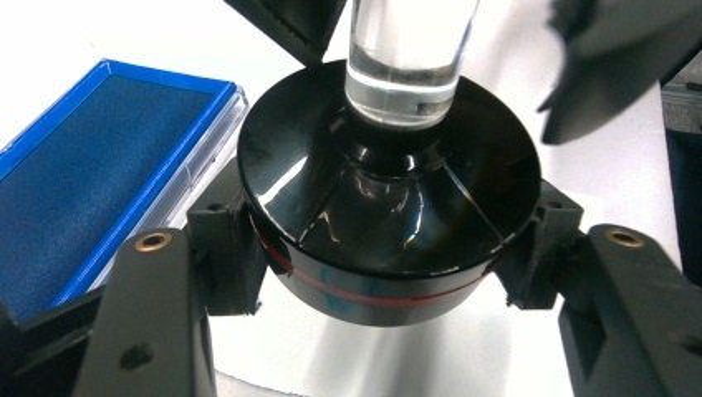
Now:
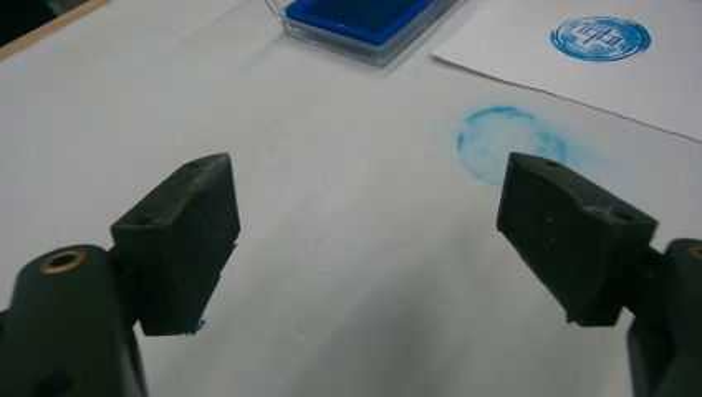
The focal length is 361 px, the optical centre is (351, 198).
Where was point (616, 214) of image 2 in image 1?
on the gripper
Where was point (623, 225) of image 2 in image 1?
on the gripper
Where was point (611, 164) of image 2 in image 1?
out of view
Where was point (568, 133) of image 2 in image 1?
out of view
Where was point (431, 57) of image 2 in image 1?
hidden
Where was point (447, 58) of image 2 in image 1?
hidden
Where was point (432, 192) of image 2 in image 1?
out of view
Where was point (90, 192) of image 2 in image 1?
out of view
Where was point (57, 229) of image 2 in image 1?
out of view
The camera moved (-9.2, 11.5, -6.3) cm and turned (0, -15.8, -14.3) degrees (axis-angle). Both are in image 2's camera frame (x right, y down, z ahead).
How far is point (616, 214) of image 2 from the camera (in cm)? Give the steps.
Same point in image 1: it moves with the camera, so can't triangulate
Depth by eye ~ 6.9 cm
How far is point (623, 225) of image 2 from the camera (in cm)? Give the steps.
Same point in image 1: it moves with the camera, so can't triangulate
Depth by eye ~ 6.6 cm
